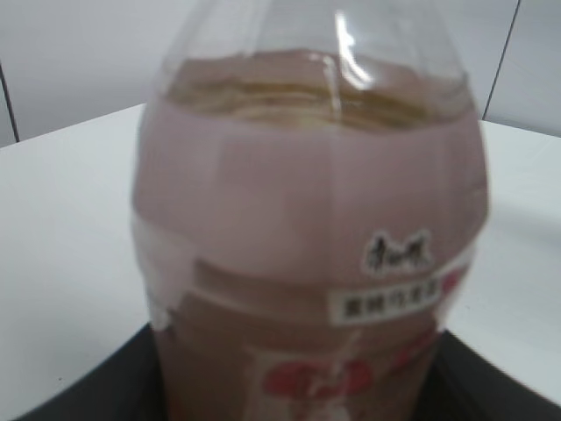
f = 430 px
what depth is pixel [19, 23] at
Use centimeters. approximately 48.2 cm
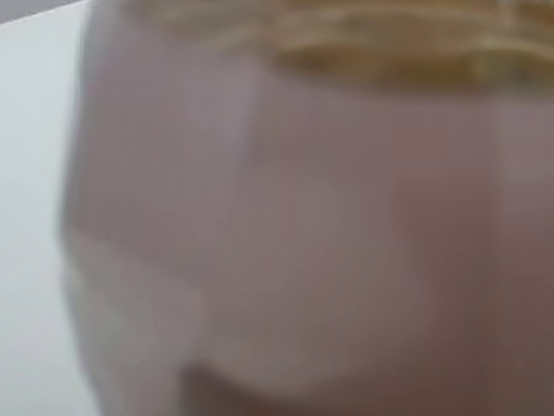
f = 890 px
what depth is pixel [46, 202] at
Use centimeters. approximately 32.5 cm
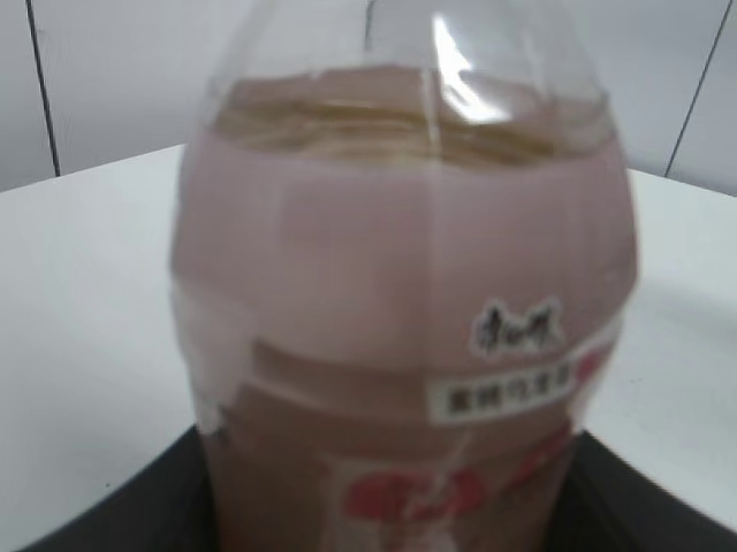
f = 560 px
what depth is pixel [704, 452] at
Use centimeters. approximately 23.5 cm
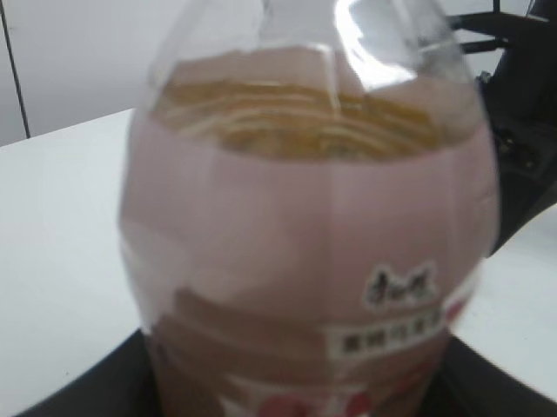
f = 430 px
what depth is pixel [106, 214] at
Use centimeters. approximately 30.0 cm
